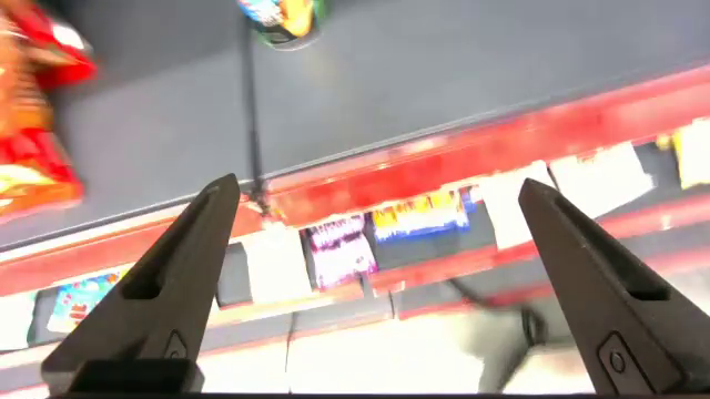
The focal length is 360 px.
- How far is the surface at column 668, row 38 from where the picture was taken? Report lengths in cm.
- 23.1 cm
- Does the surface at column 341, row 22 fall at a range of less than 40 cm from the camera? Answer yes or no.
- yes
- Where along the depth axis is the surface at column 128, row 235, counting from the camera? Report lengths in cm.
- 29.0 cm
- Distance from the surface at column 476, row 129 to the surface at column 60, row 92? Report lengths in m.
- 0.400 m
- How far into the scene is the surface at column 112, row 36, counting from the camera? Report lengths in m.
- 0.374 m
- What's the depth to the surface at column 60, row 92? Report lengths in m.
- 0.362 m
